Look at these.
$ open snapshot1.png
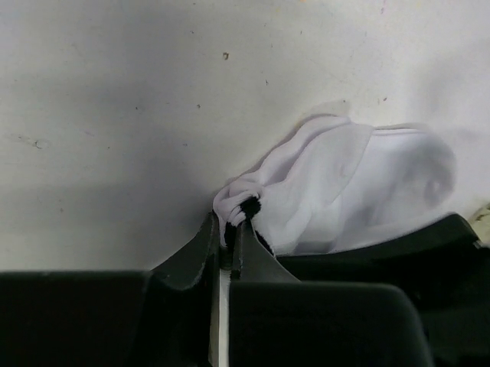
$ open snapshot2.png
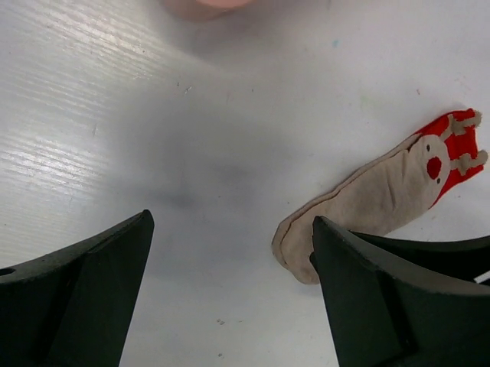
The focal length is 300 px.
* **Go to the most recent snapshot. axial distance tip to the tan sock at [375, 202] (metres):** 0.10
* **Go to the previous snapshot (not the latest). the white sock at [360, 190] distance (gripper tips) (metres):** 0.11
